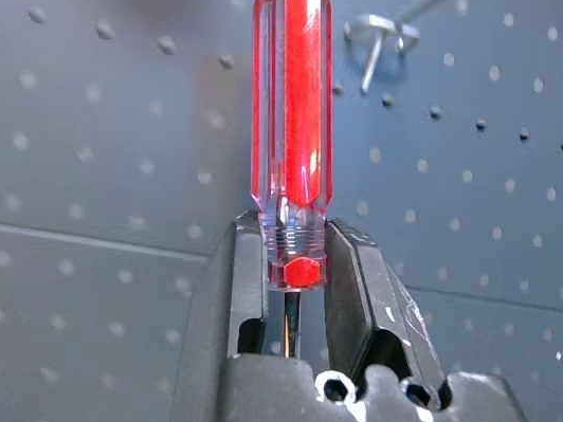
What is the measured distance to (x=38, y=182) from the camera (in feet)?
0.556

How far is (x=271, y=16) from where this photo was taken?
17.5cm

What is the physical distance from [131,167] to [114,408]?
0.370ft

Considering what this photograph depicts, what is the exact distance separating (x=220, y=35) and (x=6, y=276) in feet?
0.453

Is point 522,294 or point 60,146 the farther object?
point 522,294

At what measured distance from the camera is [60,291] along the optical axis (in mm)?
177

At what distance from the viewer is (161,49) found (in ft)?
0.562

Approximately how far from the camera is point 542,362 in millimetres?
227

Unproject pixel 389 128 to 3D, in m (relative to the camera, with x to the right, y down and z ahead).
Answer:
(0.050, -0.038, 0.194)

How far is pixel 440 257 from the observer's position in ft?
0.680

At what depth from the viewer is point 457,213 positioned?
0.206 metres

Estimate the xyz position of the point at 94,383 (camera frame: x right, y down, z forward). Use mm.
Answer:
(-86, 79, 186)

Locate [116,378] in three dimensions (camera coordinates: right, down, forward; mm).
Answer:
(-76, 77, 188)

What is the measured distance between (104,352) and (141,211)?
0.068 meters

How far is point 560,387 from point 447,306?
0.285 feet

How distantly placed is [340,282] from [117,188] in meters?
0.101

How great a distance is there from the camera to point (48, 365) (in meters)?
0.181

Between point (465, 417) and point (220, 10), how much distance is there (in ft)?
0.551

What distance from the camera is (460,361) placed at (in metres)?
0.218
